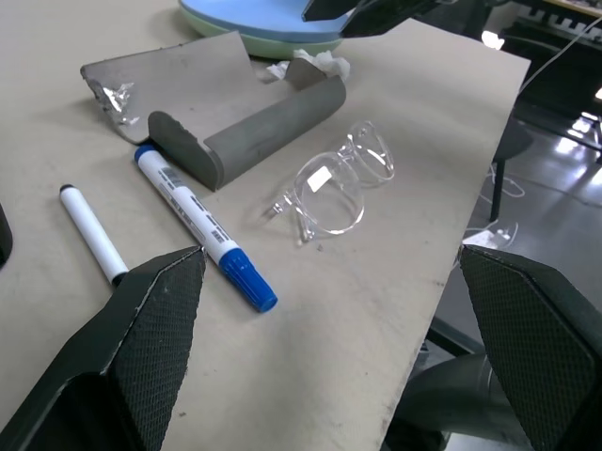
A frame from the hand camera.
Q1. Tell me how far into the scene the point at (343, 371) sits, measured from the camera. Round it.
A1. ~0.12m.

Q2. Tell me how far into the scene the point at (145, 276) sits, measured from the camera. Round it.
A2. ~0.07m.

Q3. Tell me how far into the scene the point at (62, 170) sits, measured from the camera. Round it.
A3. ~0.17m.

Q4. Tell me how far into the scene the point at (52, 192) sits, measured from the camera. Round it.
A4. ~0.16m.

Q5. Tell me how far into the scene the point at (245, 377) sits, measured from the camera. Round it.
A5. ~0.11m.

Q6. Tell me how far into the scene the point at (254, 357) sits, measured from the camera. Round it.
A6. ~0.12m.

